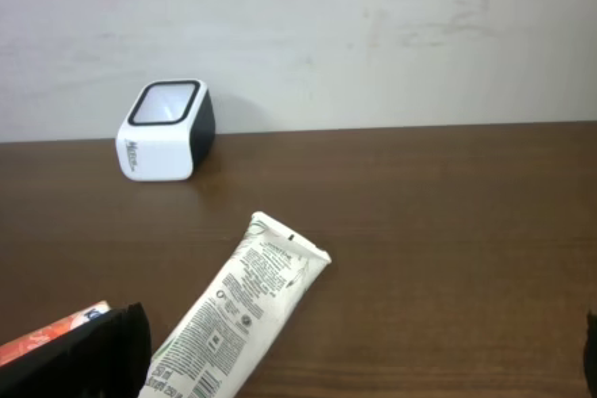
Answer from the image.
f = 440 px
> Is the straight-line distance between the gripper's fingertips and the tube at most 160 mm?
A: No
B: Yes
A
> Moving 40 mm along the pointing direction, do the gripper's fingertips undershoot the barcode?
A: No
B: Yes
B
> Is the gripper to the right or left of the barcode in the image?
A: left
B: right
B
